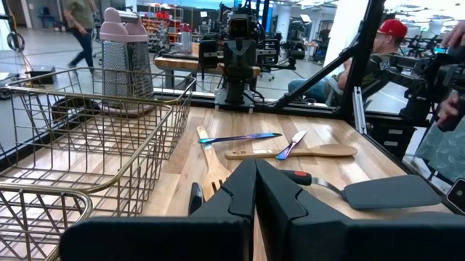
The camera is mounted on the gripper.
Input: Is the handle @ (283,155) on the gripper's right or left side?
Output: right
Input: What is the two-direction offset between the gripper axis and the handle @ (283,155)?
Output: right: 0.094 meters and down: 0.162 meters
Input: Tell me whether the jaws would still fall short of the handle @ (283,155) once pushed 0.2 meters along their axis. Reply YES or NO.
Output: YES
